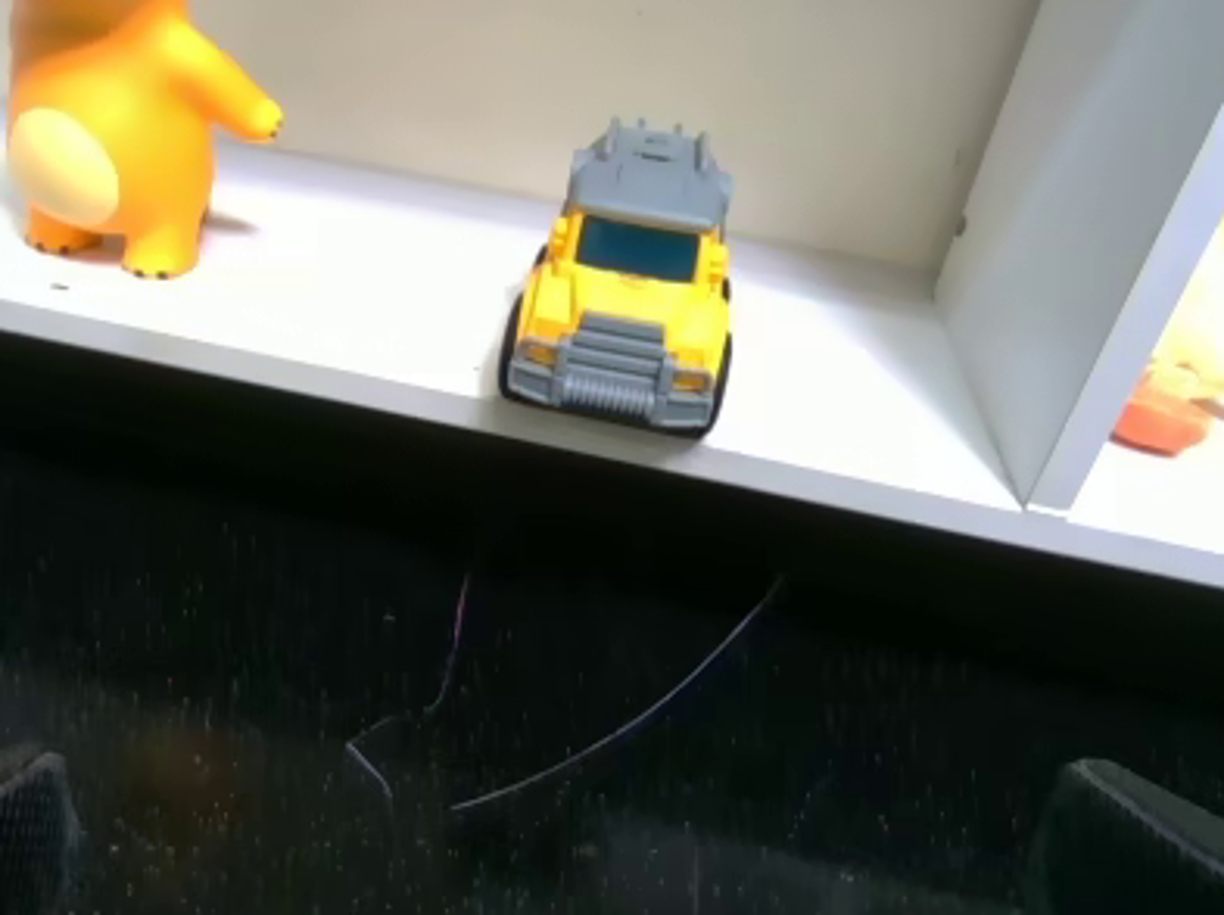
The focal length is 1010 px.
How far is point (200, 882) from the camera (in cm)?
26.2
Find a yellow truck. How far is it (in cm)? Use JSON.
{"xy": [618, 337], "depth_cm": 26.3}
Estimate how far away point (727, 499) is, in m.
0.447
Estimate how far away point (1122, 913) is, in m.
0.083
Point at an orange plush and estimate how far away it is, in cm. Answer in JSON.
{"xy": [126, 85], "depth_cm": 30.6}
